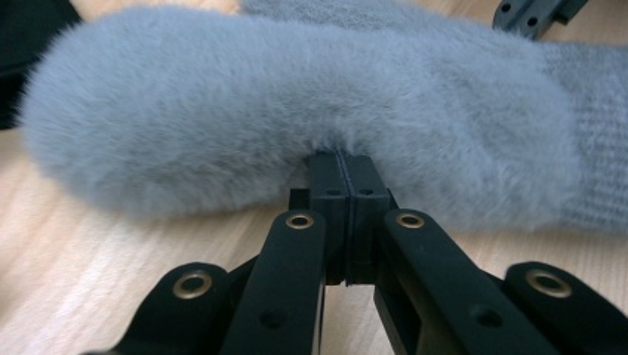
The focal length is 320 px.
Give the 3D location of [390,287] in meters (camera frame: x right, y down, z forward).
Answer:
(0.018, 0.025, 0.074)

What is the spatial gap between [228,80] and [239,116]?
0.01 m

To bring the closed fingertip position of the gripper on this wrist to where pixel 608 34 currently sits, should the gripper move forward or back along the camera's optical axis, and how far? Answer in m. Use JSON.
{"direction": "forward", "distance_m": 0.061}

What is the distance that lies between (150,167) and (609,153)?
143mm

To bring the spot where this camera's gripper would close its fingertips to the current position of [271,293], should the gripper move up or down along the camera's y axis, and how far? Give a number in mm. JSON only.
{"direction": "down", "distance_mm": 17}

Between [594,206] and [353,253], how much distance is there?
0.305 ft

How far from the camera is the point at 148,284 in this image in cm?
10.2

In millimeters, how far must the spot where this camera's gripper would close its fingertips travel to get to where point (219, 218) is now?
44

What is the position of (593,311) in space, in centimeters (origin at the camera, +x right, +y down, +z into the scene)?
(4.5, 2.2, 5.1)

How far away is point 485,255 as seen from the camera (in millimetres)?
115

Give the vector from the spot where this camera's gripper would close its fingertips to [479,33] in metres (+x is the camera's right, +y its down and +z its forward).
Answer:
(0.051, -0.056, 0.007)

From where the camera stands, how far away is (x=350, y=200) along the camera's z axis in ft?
0.26

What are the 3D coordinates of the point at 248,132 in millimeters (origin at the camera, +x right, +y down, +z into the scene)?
(-19, -13, 92)

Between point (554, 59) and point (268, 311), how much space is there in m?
0.14

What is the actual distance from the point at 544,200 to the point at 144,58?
0.13 m

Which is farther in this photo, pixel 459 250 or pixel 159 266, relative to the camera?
pixel 159 266

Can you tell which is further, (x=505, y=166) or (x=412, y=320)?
(x=505, y=166)

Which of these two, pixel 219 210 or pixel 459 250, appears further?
pixel 219 210

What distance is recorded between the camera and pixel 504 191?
0.10 meters

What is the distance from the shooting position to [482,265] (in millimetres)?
114

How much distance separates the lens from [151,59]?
0.307 ft

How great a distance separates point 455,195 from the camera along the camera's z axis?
0.10 meters

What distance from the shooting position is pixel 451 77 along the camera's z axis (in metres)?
0.11

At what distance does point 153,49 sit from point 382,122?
2.84 inches

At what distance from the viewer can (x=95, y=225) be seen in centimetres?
10.7
